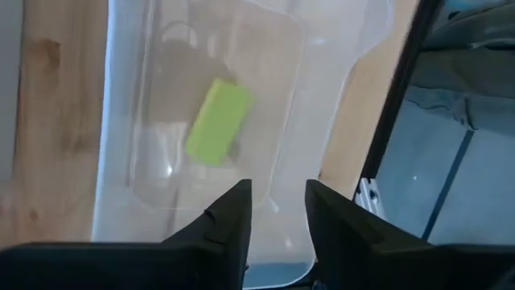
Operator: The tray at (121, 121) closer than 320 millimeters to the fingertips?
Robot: yes
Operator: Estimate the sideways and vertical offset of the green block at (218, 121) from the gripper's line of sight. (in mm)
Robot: left by 43 millimeters, up by 4 millimeters
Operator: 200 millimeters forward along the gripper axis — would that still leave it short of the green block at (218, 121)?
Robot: no
